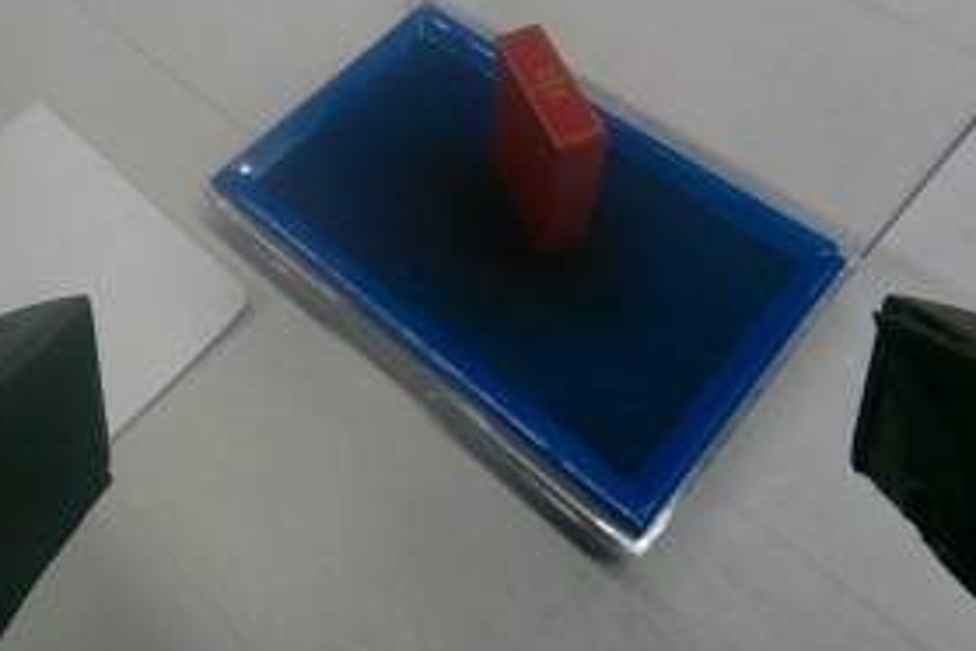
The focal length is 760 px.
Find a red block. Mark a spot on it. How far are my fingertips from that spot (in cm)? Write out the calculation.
Where the fingertips would meet: at (467, 319), depth ≈ 11.2 cm
Red block: at (550, 138), depth ≈ 14.3 cm
Forward = object depth - fingertip depth = 14.3 - 11.2 = 3.1 cm
Right of the fingertips ≈ 1.8 cm
Down from the fingertips ≈ -3.2 cm
Total distance = sqrt(forward^2 + right^2 + down^2) = sqrt(3.1^2 + 1.8^2 + (-3.2)^2) = 4.8 cm
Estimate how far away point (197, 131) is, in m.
0.228
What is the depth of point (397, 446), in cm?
17.6
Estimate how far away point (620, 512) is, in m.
0.150
